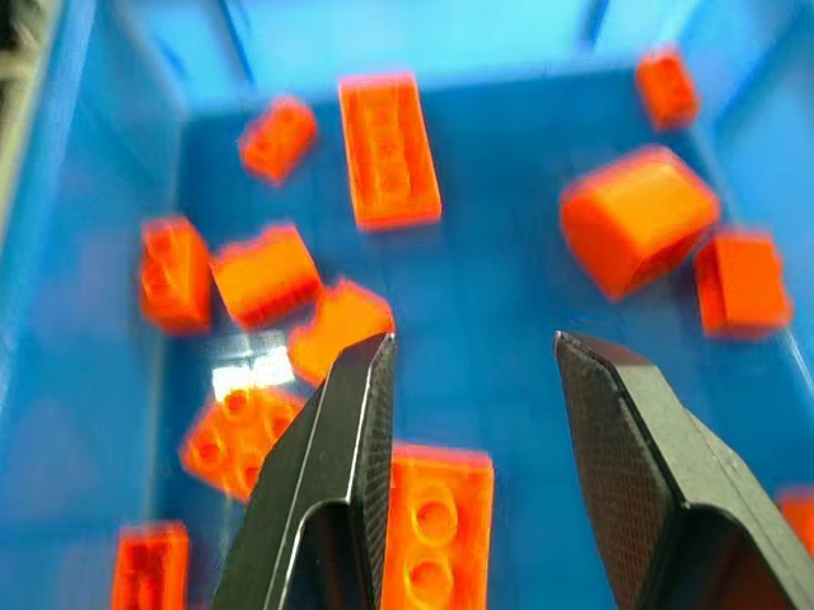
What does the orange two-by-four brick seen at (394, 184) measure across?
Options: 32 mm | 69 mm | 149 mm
32 mm

